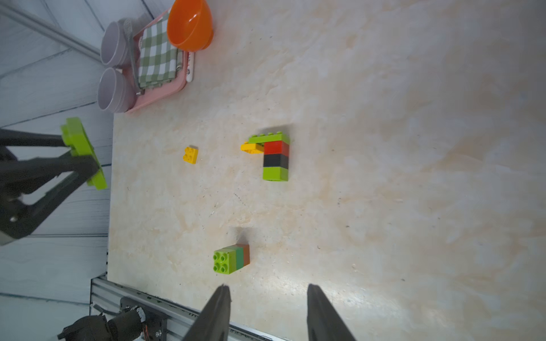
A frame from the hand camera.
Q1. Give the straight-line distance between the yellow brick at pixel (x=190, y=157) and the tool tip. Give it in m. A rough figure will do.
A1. About 0.39 meters from the yellow brick at pixel (x=190, y=157).

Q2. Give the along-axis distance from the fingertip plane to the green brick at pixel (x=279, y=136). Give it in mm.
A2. 234 millimeters forward.

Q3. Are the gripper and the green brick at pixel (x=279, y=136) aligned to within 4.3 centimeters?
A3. Yes.

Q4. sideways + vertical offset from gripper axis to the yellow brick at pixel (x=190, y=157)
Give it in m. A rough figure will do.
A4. To line the gripper up with the yellow brick at pixel (x=190, y=157) in its own frame, it should move 0.18 meters left and 0.06 meters down.

